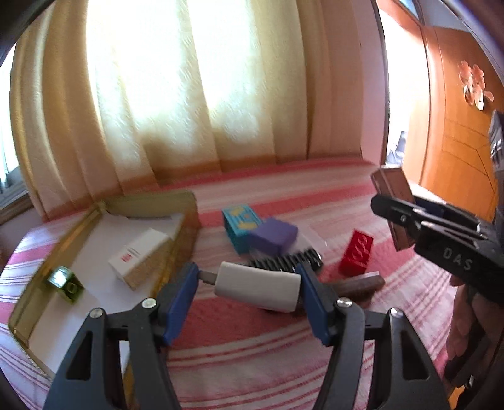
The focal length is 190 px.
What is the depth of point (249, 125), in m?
0.427
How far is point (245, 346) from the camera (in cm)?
13.5
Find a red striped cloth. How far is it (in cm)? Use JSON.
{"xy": [235, 355], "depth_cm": 12.8}
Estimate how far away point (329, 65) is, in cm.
37.7
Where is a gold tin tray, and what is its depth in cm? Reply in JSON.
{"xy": [151, 204], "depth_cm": 28.6}
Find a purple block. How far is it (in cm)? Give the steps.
Pixel: (273, 237)
Endpoints: (254, 229), (291, 244)
Span in pixels = sqrt((291 - 254)**2 + (244 - 229)**2) = 40 px
True span ~ 4.1 cm
Distance from the camera = focal length * true span / span in pixels = 190 * 4.1 / 40 = 19.5 cm
